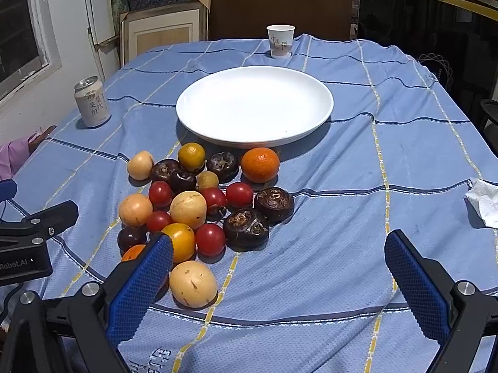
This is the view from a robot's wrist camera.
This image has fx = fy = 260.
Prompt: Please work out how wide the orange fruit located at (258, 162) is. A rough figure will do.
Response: 0.04 metres

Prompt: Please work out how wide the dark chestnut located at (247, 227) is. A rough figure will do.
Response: 0.04 metres

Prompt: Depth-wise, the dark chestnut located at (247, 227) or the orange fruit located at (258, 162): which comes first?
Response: the dark chestnut

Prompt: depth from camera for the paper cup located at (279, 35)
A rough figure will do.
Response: 0.62 metres

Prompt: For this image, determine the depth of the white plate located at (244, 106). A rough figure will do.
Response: 0.45 metres

